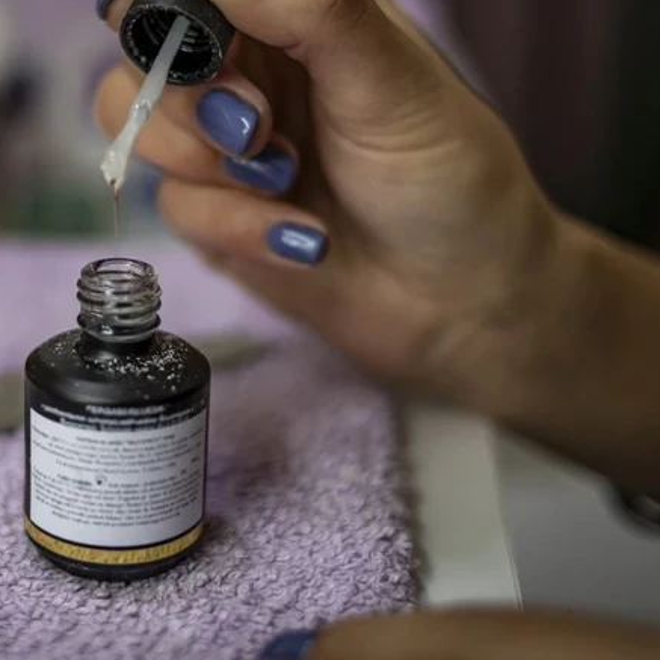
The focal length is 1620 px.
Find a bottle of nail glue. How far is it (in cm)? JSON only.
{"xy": [115, 434], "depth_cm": 27.0}
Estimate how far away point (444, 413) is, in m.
0.36
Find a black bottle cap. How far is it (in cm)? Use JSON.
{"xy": [185, 2], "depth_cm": 29.5}
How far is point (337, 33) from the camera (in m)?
0.30
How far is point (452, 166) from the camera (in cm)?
32.3
